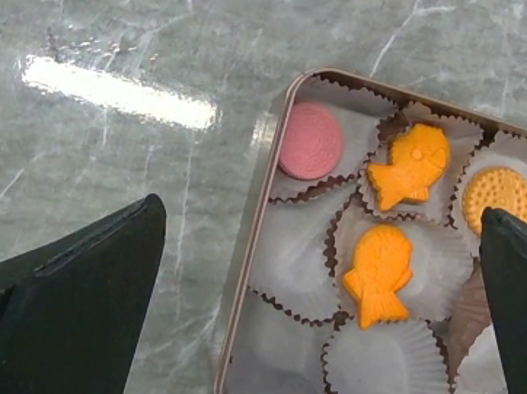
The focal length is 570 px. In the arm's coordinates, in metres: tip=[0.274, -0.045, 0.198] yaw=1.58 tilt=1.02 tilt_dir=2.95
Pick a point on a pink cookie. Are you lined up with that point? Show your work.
Pink cookie: pixel (310, 140)
Where the gripper would land, going straight down: (235, 211)
Offset right in the picture ≈ 0.039 m
Offset up in the picture ≈ 0.041 m
Picture right, in the arm's axes = (cos(yaw), sin(yaw)) = (cos(1.58), sin(1.58)) = (-0.009, 1.000)
Picture up, in the arm's axes = (-sin(yaw), cos(yaw)) = (-1.000, -0.009)
Move = offset right × picture right + offset up × picture up = 0.039 × (-0.009, 1.000) + 0.041 × (-1.000, -0.009) = (-0.041, 0.039) m
Goal = tip + move = (0.274, -0.045) + (-0.041, 0.039) = (0.233, -0.006) m
Distance to move = √((-0.041)² + 0.039²) = 0.057 m
Lined up (within 0.02 m)? 0.057 ≥ 0.02, so no
